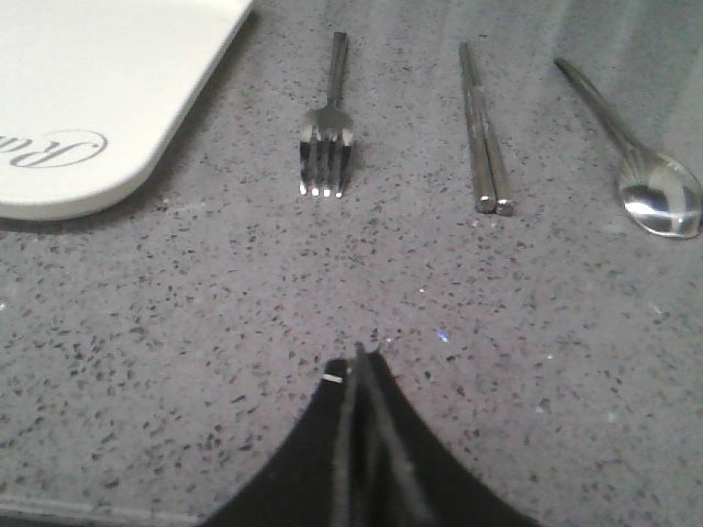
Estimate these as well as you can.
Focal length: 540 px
Kindly provide the distance between the surface at (96, 449) and the surface at (370, 89). Answer in centimeters. A rough figure will do. Spell it out. Twenty-three centimetres.
What depth does the camera see the surface at (370, 89) at (centimeters)? A rough figure will do. Spell it out. Thirty centimetres.
The surface at (174, 445) or the surface at (307, 471), which one's closer? The surface at (307, 471).
Need depth of the surface at (254, 383) from the camera. Answer in centimeters. A rough figure will do. Spell it out. Fifteen centimetres.
Give me the depth of the surface at (214, 79). Answer in centimeters. A rough figure will do. Spell it out. Twenty-nine centimetres.
Estimate the distance that separates the surface at (283, 416) and the surface at (307, 471). Answer in centimeters. A rough figure will do. Spell it out. Seven centimetres.
Using depth, how far is the surface at (254, 383) from the surface at (214, 79) (centimeters)? A rough figure will do. Spell it out. Twenty centimetres.
